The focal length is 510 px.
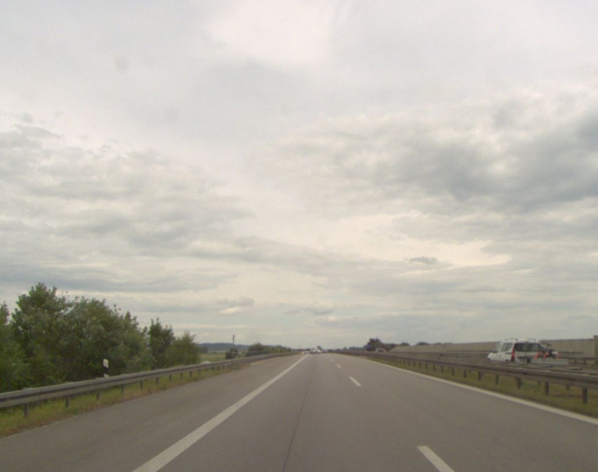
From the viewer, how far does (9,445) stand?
29.4 feet

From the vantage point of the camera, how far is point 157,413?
42.5ft

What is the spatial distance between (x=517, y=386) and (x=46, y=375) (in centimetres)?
1988

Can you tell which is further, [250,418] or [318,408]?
[318,408]

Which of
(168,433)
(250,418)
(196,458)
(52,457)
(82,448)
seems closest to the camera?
(196,458)

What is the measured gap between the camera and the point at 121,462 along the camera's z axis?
23.7ft

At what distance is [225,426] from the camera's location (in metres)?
10.4

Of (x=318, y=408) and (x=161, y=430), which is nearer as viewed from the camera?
(x=161, y=430)

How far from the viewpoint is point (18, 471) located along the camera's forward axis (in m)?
6.92

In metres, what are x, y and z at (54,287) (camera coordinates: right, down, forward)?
(-12.81, 2.79, 27.50)

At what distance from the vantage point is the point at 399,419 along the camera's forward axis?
415 inches

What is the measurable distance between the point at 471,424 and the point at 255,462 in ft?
15.8

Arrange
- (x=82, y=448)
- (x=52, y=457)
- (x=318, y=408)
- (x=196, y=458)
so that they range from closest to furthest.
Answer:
(x=196, y=458) < (x=52, y=457) < (x=82, y=448) < (x=318, y=408)

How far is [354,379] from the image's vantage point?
2339 centimetres

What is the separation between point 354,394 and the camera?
52.8 ft

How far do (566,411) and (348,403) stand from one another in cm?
541

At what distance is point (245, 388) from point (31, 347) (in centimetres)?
1001

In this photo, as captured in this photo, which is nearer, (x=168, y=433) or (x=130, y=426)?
(x=168, y=433)

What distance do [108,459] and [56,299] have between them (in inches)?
851

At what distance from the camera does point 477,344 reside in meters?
70.9

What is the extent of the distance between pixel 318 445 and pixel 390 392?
907cm

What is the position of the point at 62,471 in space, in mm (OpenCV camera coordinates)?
(-3339, 3271, 6805)

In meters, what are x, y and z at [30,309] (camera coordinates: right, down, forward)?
(-12.71, 3.54, 24.66)
